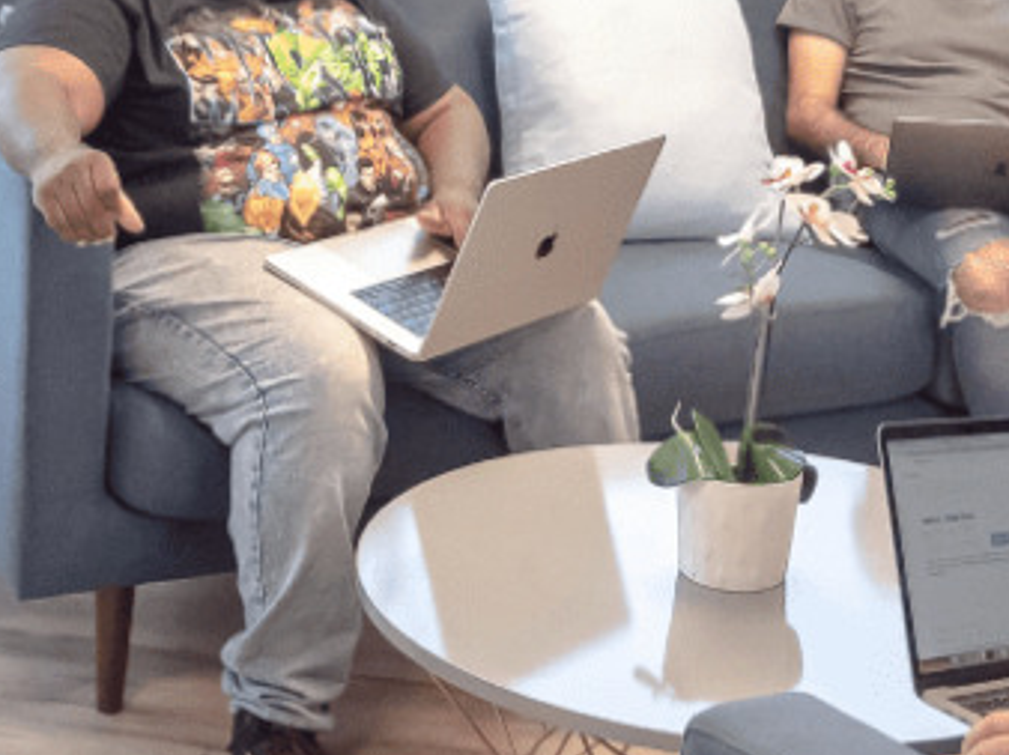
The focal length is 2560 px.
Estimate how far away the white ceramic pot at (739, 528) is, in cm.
248.8
